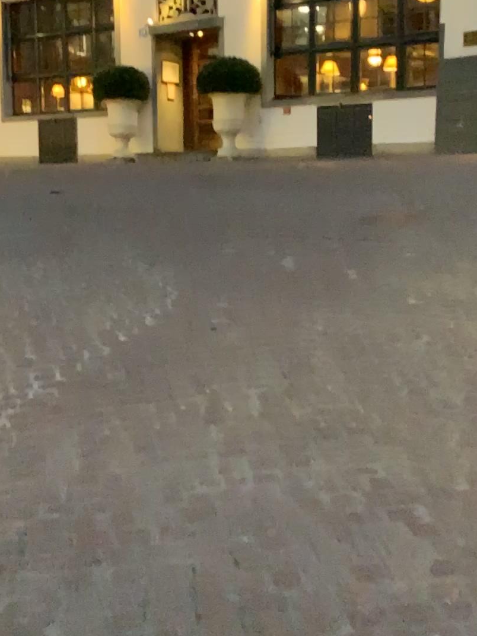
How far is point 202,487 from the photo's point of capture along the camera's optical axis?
2.99m

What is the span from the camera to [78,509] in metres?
2.87

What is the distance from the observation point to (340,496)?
290cm

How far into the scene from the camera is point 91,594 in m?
2.42

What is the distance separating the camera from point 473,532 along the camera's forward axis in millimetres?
2658

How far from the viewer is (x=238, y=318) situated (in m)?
4.87

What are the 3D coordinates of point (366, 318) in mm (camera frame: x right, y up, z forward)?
(653, -4, 4771)

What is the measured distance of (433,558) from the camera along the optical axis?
2533 mm

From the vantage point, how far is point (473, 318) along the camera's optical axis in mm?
4672

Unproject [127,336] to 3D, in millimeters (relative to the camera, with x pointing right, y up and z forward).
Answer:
(-540, -89, 4609)

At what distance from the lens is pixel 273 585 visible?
2.43 m
